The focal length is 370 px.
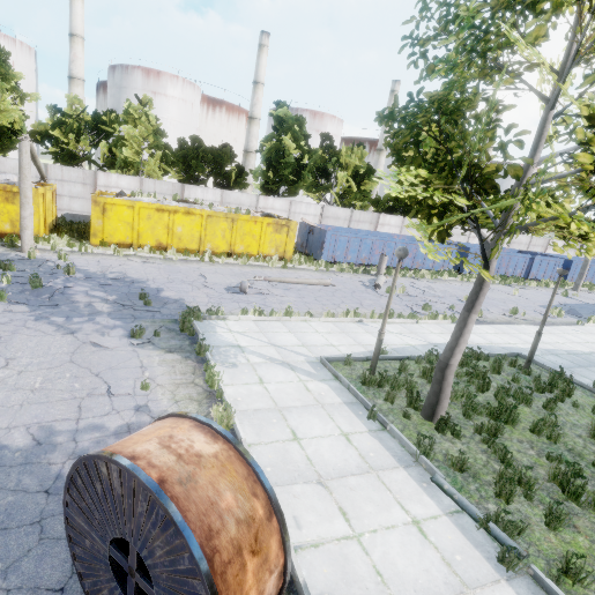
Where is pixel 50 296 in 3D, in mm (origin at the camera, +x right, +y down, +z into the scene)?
(-7799, -37, 11112)

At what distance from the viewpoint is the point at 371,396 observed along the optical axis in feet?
29.1

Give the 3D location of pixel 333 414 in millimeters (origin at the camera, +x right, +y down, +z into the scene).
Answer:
(719, 2452, 7841)

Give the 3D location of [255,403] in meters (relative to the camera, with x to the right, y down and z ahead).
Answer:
(-0.90, 2.21, 7.66)

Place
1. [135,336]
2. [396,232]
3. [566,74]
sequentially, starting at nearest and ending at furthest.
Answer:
[566,74] < [135,336] < [396,232]

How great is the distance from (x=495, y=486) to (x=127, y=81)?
5883 cm

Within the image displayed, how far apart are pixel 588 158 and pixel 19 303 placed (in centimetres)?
1344

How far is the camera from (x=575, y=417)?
9.77m

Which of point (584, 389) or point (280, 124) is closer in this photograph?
point (584, 389)

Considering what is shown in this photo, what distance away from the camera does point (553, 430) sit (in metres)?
8.60

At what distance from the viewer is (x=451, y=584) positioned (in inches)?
185

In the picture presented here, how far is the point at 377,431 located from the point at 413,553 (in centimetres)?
264

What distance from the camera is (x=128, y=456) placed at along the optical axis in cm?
292

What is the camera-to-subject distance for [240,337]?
1082cm

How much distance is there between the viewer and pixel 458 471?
22.3ft

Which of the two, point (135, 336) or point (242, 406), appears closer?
point (242, 406)

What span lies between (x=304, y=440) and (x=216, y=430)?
3784 mm

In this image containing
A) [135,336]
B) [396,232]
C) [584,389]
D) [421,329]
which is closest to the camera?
[135,336]

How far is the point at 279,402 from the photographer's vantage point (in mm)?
7872

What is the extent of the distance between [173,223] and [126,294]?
28.8ft

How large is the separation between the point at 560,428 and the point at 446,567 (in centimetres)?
502

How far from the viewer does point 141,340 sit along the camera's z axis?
940 cm

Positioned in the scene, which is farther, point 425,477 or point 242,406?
point 242,406
